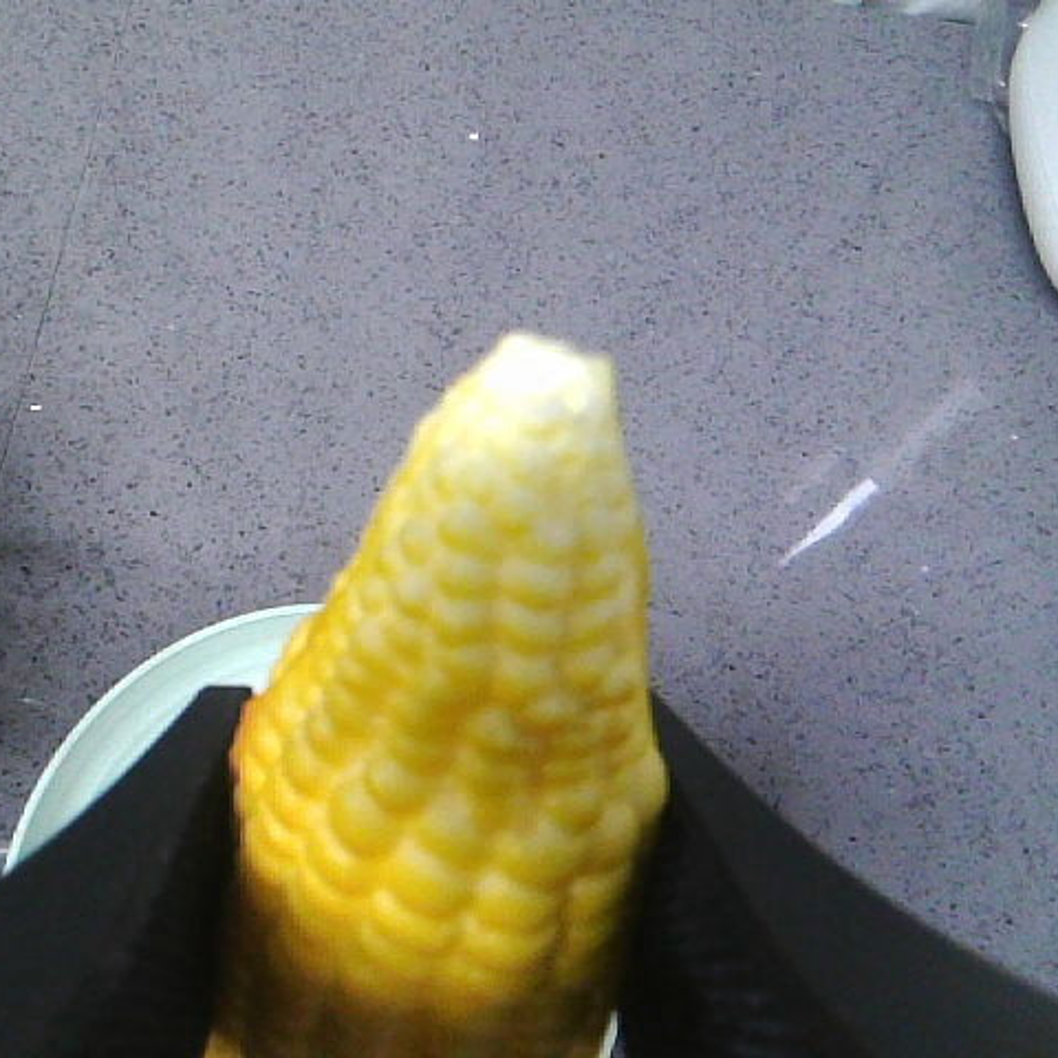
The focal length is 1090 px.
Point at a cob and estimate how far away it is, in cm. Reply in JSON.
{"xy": [448, 770], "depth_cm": 8.5}
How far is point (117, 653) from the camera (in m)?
0.40
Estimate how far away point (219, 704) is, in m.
0.11
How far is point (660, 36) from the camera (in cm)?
53.1
